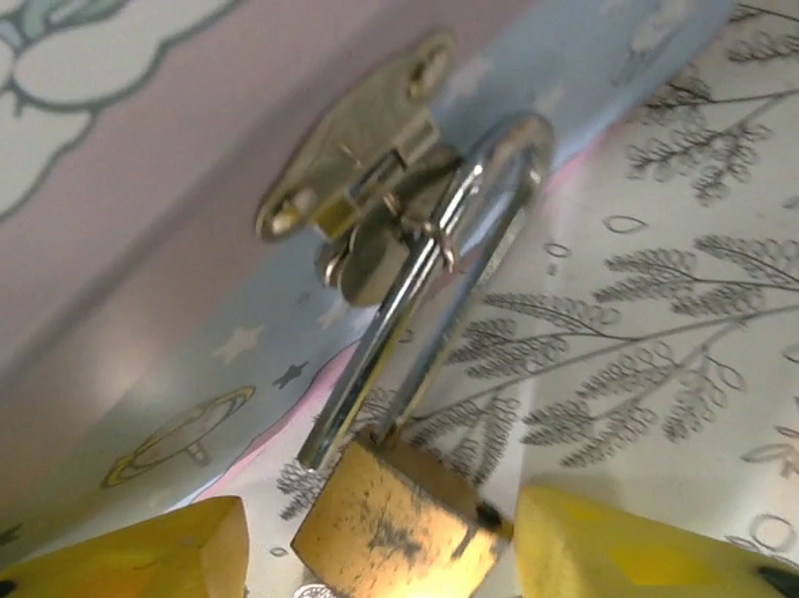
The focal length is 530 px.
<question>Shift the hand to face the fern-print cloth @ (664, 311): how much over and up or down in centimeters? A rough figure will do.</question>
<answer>right 5 cm / up 3 cm</answer>
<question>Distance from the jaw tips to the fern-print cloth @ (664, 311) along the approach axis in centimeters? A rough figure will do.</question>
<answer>2 cm</answer>
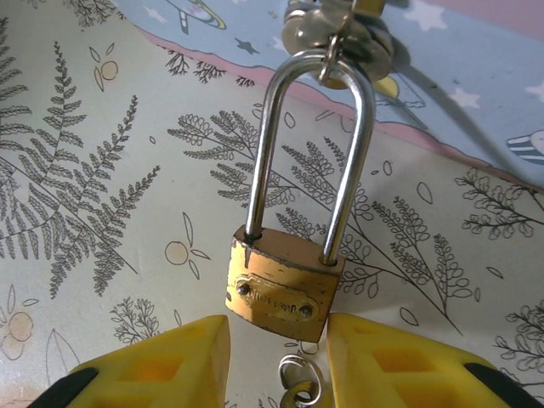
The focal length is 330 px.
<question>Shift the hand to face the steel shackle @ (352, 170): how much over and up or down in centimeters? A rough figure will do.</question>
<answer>right 2 cm / up 5 cm</answer>
